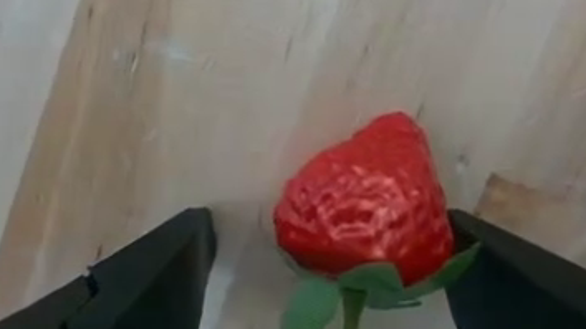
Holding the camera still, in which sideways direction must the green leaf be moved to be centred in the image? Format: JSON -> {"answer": "left"}
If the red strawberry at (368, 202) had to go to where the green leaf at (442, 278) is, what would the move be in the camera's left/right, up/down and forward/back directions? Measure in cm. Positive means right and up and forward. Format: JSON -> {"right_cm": 1.3, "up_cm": -1.3, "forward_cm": 0.1}
